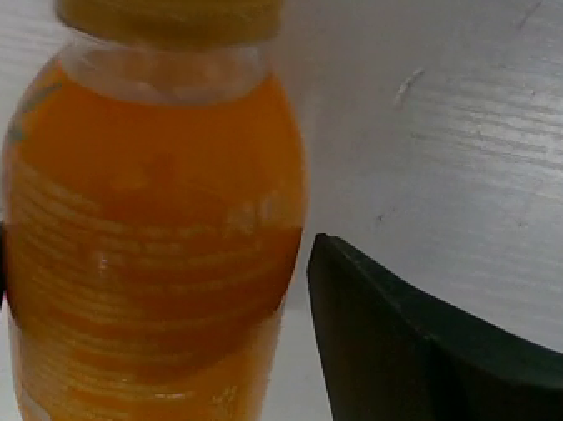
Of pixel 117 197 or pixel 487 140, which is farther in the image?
pixel 487 140

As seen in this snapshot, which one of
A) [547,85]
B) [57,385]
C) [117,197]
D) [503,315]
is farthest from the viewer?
[503,315]

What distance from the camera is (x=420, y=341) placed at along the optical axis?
8.9 cm

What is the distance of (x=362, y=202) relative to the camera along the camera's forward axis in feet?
0.580

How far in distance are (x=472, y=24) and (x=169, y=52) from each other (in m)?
0.069

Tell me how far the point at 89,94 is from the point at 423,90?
0.079m

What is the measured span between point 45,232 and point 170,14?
4.6 cm

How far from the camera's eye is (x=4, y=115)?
0.165 m

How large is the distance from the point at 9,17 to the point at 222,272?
0.083m

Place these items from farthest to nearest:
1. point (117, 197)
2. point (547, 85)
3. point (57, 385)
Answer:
point (547, 85), point (57, 385), point (117, 197)

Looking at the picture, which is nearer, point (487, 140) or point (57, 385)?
point (57, 385)

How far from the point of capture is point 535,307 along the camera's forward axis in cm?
19.7

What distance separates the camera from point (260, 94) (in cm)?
13.0

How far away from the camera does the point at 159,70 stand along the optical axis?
11.7cm

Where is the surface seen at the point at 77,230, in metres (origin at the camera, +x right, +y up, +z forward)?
(-0.037, -0.004, 0.115)

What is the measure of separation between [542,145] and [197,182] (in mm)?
90

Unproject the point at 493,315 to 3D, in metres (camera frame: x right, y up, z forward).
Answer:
(0.060, -0.030, 0.200)

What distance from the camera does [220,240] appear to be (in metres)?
0.120

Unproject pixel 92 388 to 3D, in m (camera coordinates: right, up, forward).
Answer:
(-0.038, -0.036, 0.130)

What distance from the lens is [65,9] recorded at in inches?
4.71

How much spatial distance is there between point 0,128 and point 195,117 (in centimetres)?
7.9

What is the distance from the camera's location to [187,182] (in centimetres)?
11.5

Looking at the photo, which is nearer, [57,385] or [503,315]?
[57,385]
